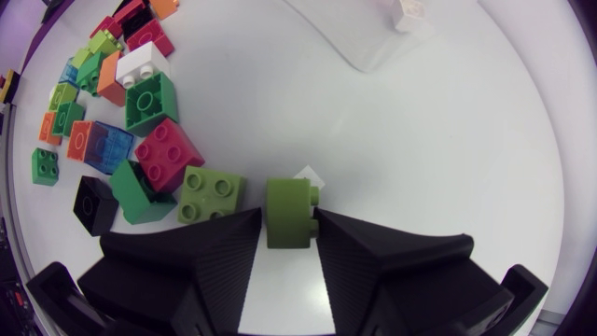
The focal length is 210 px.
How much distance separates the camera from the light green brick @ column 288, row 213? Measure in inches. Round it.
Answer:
~3 in
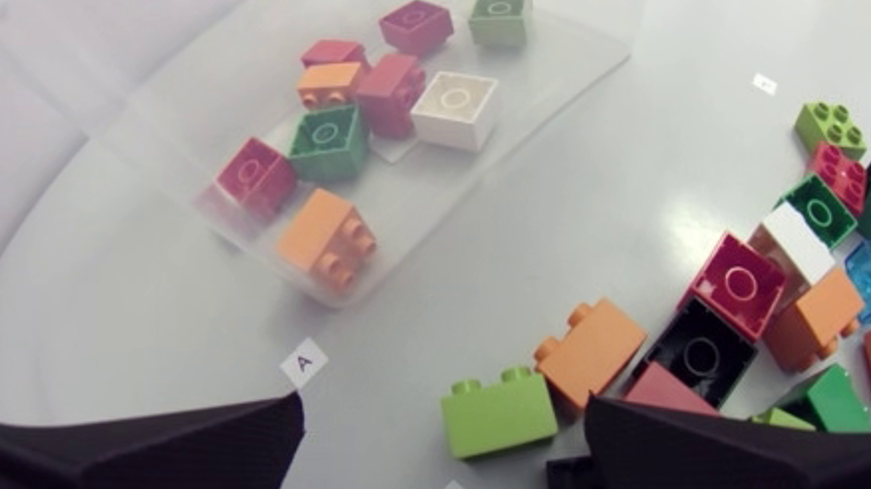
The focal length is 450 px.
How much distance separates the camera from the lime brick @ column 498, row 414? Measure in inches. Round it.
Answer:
~5 in
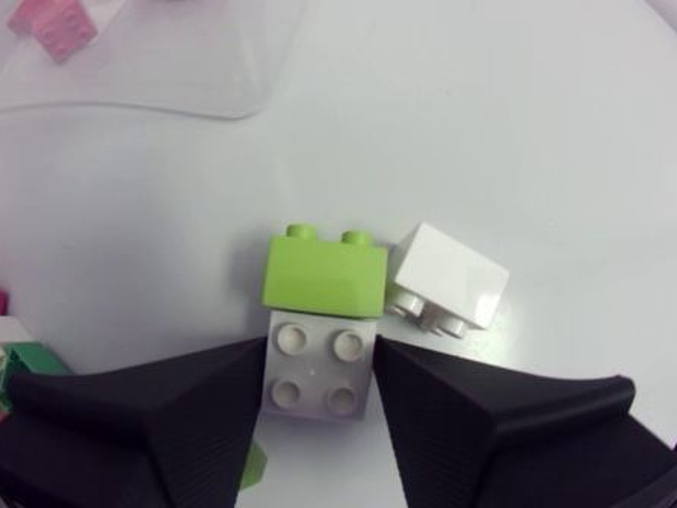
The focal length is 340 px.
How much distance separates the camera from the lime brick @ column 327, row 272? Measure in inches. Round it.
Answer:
~4 in
